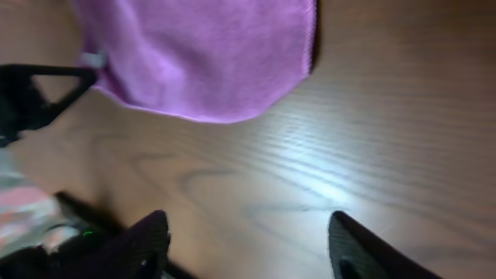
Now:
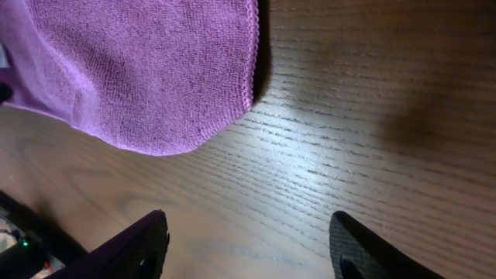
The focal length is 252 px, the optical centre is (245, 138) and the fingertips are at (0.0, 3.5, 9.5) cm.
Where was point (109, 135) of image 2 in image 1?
[191, 109]
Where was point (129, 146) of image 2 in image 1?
[207, 115]
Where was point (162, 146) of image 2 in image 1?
[236, 112]
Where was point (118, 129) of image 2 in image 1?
[200, 103]
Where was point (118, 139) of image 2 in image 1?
[198, 112]
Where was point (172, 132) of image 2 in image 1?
[245, 100]
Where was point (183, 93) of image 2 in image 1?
[255, 69]
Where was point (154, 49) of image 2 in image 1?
[232, 41]
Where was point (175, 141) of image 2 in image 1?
[247, 106]
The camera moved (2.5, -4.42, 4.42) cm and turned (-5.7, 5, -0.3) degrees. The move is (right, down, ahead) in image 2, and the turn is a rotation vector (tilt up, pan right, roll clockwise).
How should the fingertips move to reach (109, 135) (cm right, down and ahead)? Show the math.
In image 1: (191, 109)
Lens distortion: small
Without the rotation = (191, 109) rotated by (5.7, -5, 0.3) degrees = (167, 82)
Shift in x = 167 - 109 = 58 px
Pixels from centre = 167 - 245 = -78 px
Depth = (focal length * move right - pixels from centre * move ahead) / shift = (252 * 2.5 - (-78) * 4.42) / 58 = (630 - (-344.76)) / 58 = 974.76 / 58 = 16.8 cm
Right of the camera = (x - centre x) * depth / focal length = (109 - 245) * 16.8 / 252 = -9.1 cm
Down from the camera = (y - centre y) * depth / focal length = (135 - 138) * 16.8 / 252 = -0.2 cm
From the fingertips = (right, down, depth) - fingertips = (-9.1, -0.2, 16.8) - (0.0, 3.5, 9.5) = (-9.1, -3.7, 7.3) cm
Between the fingers? no
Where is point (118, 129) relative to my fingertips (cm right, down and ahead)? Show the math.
In image 1: (200, 103)
Lens distortion: small
Without the rotation = (200, 103) rotated by (5.7, -5, 0.3) degrees = (176, 76)
Shift in x = 176 - 118 = 58 px
Pixels from centre = 176 - 245 = -69 px
Depth = (focal length * move right - pixels from centre * move ahead) / shift = (252 * 2.5 - (-69) * 4.42) / 58 = (630 - (-304.98)) / 58 = 934.98 / 58 = 16.1 cm
Right of the camera = (x - centre x) * depth / focal length = (118 - 245) * 16.1 / 252 = -8.1 cm
Down from the camera = (y - centre y) * depth / focal length = (129 - 138) * 16.1 / 252 = -0.6 cm
From the fingertips = (right, down, depth) - fingertips = (-8.1, -0.6, 16.1) - (0.0, 3.5, 9.5) = (-8.1, -4.1, 6.6) cm
Between the fingers? no
